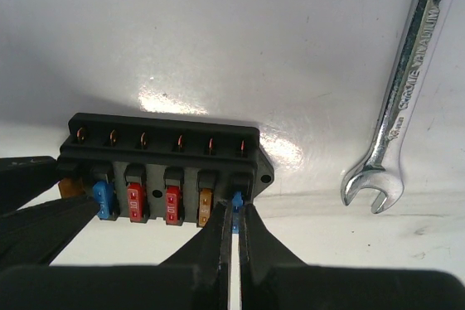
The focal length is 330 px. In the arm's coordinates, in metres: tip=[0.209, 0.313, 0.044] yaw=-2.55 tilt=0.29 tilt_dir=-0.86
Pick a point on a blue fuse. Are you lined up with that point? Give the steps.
Blue fuse: pixel (104, 189)
Going straight down, the gripper lands at: (234, 165)
Gap right in the image ~ -0.058 m
Gap up in the image ~ 0.009 m, ignoring height (the point only appears below the landing spot because of the viewpoint)
Image right, in the arm's axes = (cos(yaw), sin(yaw)) = (cos(-2.55), sin(-2.55)) = (-0.830, -0.558)
Image up, in the arm's axes = (-sin(yaw), cos(yaw)) = (0.558, -0.830)
Move = gap right * image right + gap up * image up = -0.058 * (-0.830, -0.558) + 0.009 * (0.558, -0.830) = (0.053, 0.025) m
Goal = tip + move = (0.209, 0.313) + (0.053, 0.025) = (0.262, 0.338) m
Distance to move = sqrt(0.053**2 + 0.025**2) = 0.059 m
Lined up (within 0.02 m)? 0.059 >= 0.02, so no
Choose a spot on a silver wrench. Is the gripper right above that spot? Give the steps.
Silver wrench: pixel (378, 172)
Going straight down, the gripper lands at: (234, 165)
Gap right in the image ~ 0.078 m
Gap up in the image ~ -0.001 m
Image right, in the arm's axes = (cos(yaw), sin(yaw)) = (cos(-2.55), sin(-2.55)) = (-0.830, -0.558)
Image up, in the arm's axes = (-sin(yaw), cos(yaw)) = (0.558, -0.830)
Move = gap right * image right + gap up * image up = 0.078 * (-0.830, -0.558) + (-0.001) * (0.558, -0.830) = (-0.065, -0.043) m
Goal = tip + move = (0.209, 0.313) + (-0.065, -0.043) = (0.144, 0.270) m
Distance to move = sqrt((-0.065)**2 + (-0.043)**2) = 0.078 m
Lined up (within 0.02 m)? 0.078 >= 0.02, so no
